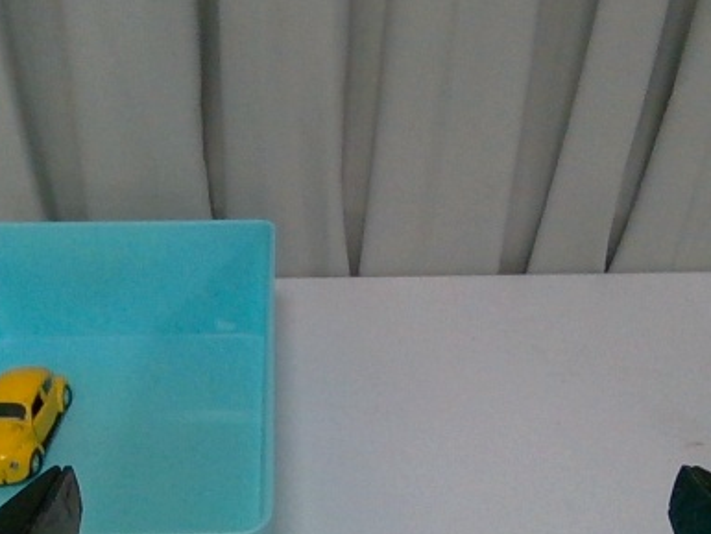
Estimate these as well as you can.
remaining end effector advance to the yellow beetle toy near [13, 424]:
275 millimetres
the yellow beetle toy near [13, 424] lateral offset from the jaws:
179 millimetres left
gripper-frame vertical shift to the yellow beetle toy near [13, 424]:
208 millimetres down
